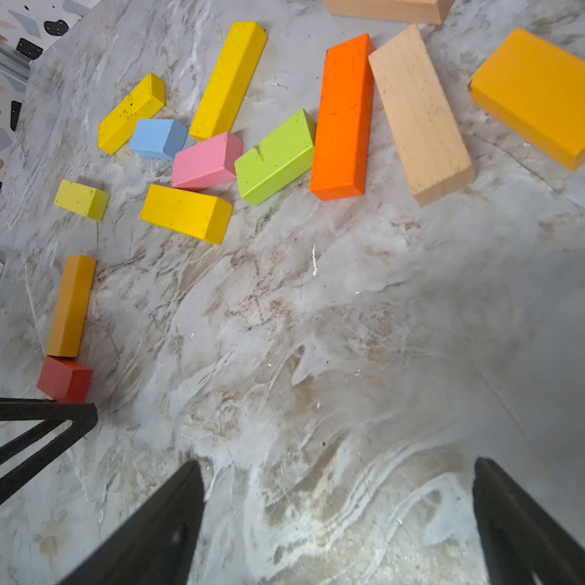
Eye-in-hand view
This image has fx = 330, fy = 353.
Estimate the straight-line distance from the gripper tips to the pink block at pixel (205, 163). (in cm)
Roughly 22.5 cm.
teleop check: sideways distance from claw to the green block at pixel (280, 159)? (in cm)
Left by 3.9 cm.
What's the distance from my viewpoint to the orange block at pixel (341, 141)? (in cm)
Roughly 18.4 cm.
